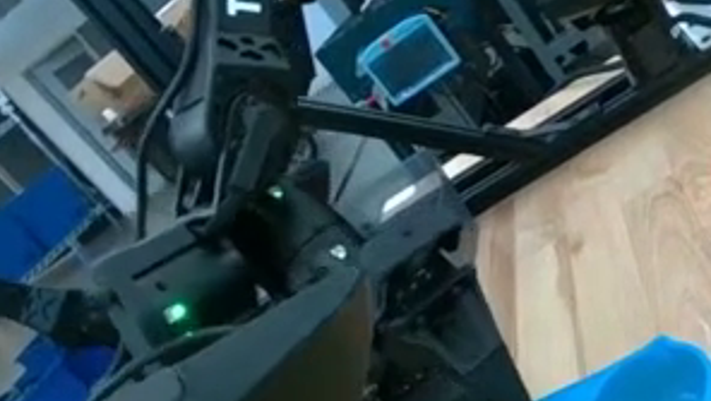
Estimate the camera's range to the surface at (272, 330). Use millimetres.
88
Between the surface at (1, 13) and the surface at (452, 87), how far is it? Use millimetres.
3193
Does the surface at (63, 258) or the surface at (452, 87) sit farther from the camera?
surface at (63, 258)
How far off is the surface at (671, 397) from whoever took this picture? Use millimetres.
344
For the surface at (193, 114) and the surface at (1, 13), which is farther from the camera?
surface at (1, 13)
